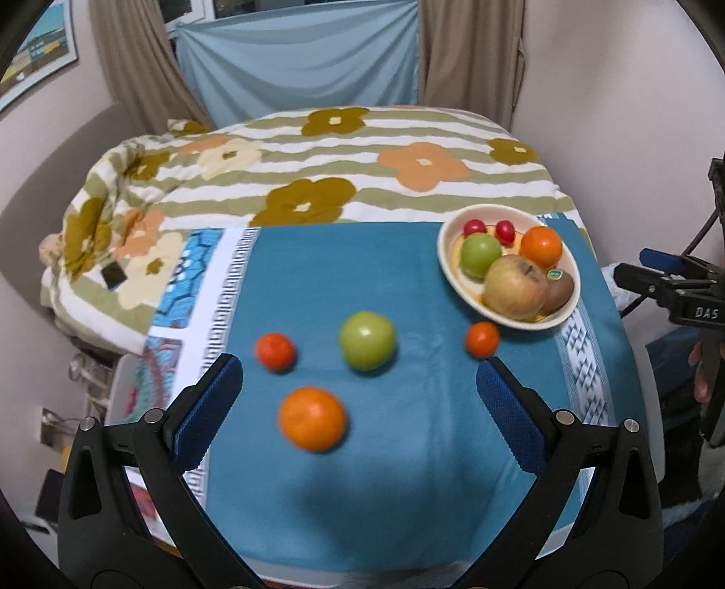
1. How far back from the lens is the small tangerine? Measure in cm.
25.7 centimeters
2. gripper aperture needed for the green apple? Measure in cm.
5.3 centimeters
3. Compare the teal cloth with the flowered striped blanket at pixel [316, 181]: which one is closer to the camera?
the teal cloth
